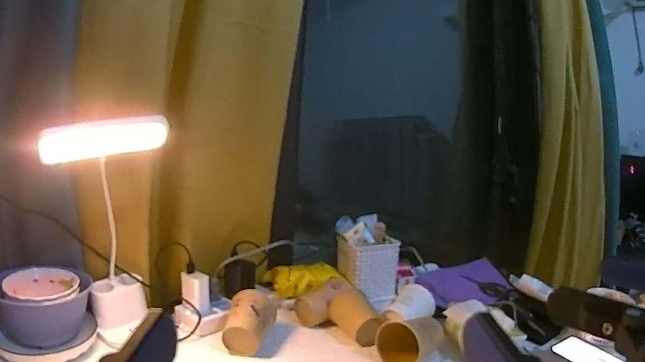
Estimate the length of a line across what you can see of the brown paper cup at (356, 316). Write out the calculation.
Physical size ≈ 5.8 cm
Edges: (344, 331), (369, 302)
Size in the image = √((369 − 344)² + (331 − 302)²) = 38 px
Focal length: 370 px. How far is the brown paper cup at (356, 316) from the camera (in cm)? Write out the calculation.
Depth = focal length × physical size / size in the image = 370 × 5.8 / 38 = 56.5 cm
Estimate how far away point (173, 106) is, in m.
0.537
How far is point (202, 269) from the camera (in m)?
0.609
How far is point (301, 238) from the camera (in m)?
0.798
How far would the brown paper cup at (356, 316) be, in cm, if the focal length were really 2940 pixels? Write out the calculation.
Depth = focal length × physical size / size in the image = 2940 × 5.8 / 38 = 448.7 cm
